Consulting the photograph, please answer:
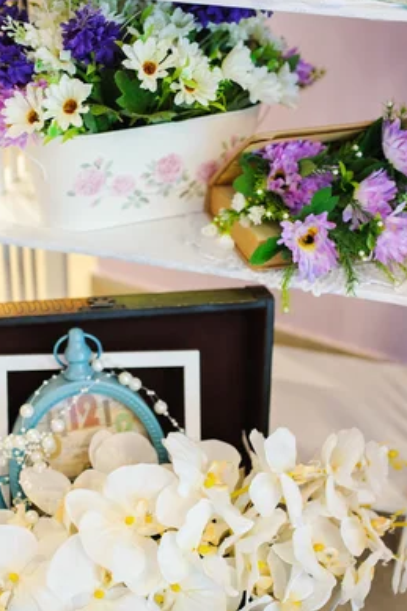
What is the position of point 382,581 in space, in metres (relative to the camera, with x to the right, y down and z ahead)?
(0.29, 0.45, 1.46)

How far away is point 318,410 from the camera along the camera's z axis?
172 cm

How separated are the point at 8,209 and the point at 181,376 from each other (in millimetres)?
379

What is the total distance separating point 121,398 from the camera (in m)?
1.26

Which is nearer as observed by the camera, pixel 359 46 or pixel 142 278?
pixel 359 46

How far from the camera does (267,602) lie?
3.68ft

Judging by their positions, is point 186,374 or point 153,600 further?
point 186,374

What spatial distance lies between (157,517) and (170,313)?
0.31m

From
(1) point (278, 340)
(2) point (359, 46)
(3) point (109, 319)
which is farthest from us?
(1) point (278, 340)

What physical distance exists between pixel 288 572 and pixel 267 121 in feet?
3.21

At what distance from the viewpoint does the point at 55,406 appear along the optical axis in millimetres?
1259

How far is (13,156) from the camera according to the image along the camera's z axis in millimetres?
1497

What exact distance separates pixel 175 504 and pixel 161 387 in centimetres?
30

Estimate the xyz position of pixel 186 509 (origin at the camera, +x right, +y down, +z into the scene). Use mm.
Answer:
(-21, 247, 1074)

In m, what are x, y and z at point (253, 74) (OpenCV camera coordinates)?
(0.07, -0.33, 1.28)

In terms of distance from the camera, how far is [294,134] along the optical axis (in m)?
1.30

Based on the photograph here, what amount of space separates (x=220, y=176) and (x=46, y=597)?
655 millimetres

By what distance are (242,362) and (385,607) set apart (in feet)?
1.52

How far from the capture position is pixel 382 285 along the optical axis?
4.12 feet

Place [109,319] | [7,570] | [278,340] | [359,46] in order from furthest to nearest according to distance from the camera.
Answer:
1. [278,340]
2. [359,46]
3. [109,319]
4. [7,570]

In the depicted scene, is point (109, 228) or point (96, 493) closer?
point (96, 493)

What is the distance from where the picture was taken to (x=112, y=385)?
1244 mm

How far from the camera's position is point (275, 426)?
169 centimetres
